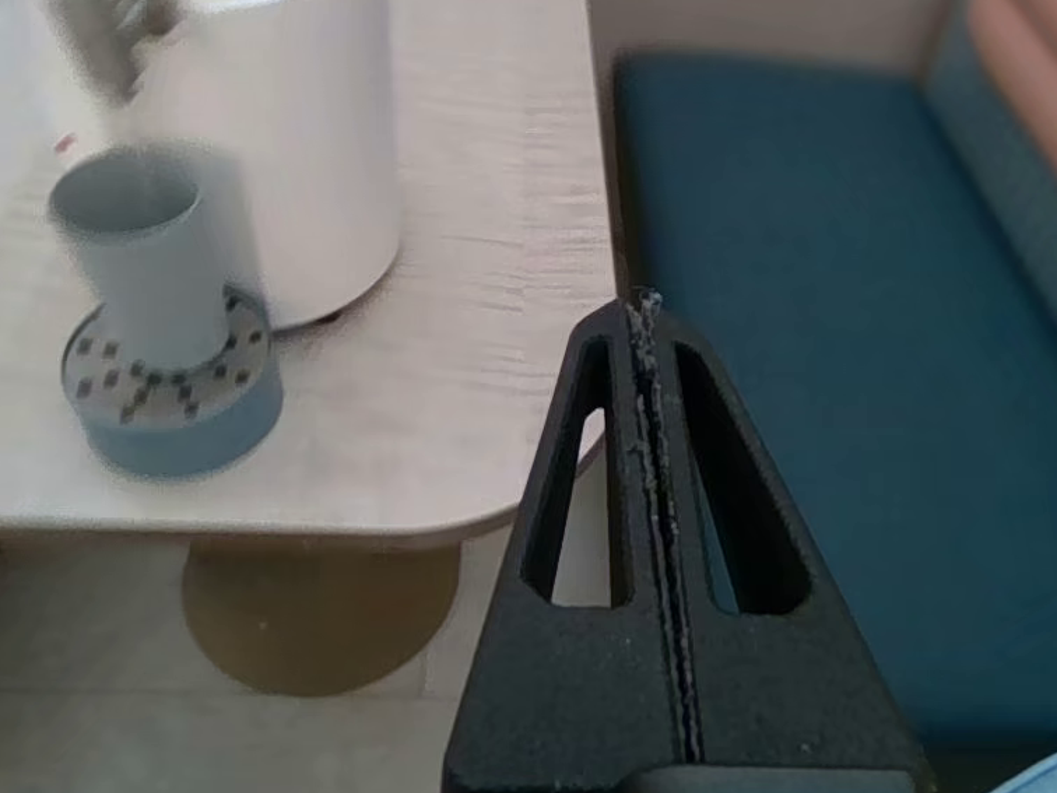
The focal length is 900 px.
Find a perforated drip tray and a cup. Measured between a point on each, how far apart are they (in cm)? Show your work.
Perforated drip tray: pixel (172, 418), depth ≈ 50.5 cm
Cup: pixel (165, 286), depth ≈ 47.5 cm
Gap across the image ≈ 7.2 cm
Depth gap = 50.5 - 47.5 = 3.0 cm
Total distance = √(gap across the image² + depth gap²) = √(7.2² + 3.0²) = 7.8 cm
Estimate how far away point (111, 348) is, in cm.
53.5
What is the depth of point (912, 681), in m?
0.802
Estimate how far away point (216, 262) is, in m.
0.504
